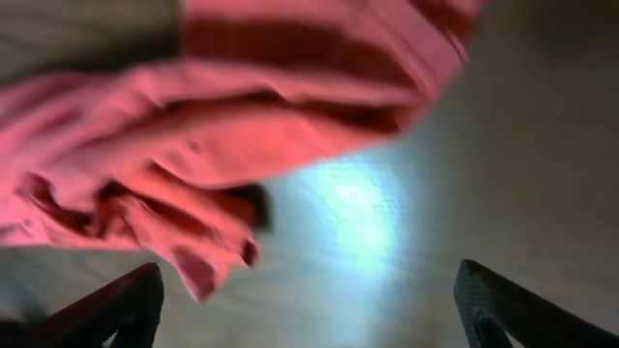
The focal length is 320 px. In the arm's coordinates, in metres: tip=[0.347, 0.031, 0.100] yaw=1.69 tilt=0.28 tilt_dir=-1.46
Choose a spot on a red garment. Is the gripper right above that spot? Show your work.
Red garment: at (304, 77)
Spot straight below the gripper: (357, 157)
Offset right in the image ~ -0.031 m
Offset up in the image ~ 0.048 m
Image right, in the arm's axes = (cos(yaw), sin(yaw)) = (cos(1.69), sin(1.69)) = (-0.119, 0.993)
Image up, in the arm's axes = (-sin(yaw), cos(yaw)) = (-0.993, -0.119)
Move = offset right * image right + offset up * image up = -0.031 * (-0.119, 0.993) + 0.048 * (-0.993, -0.119) = (-0.044, -0.036) m
Target = tip + move = (0.347, 0.031) + (-0.044, -0.036) = (0.303, -0.005) m
Distance to move = sqrt((-0.044)**2 + (-0.036)**2) = 0.057 m
Lined up (within 0.02 m)? 0.057 >= 0.02, so no
